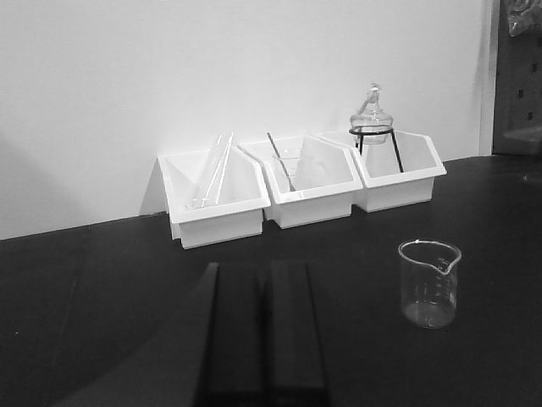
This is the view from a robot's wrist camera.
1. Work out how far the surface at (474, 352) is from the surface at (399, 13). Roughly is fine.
~71 centimeters
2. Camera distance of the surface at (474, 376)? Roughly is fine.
~35 centimeters
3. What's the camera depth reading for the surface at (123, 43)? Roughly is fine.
~74 centimeters
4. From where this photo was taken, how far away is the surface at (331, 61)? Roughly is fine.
~86 centimeters
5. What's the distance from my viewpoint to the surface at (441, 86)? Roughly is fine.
~95 centimeters
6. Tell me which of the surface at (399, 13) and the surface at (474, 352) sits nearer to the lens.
The surface at (474, 352)
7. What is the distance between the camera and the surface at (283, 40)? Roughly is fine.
~82 centimeters
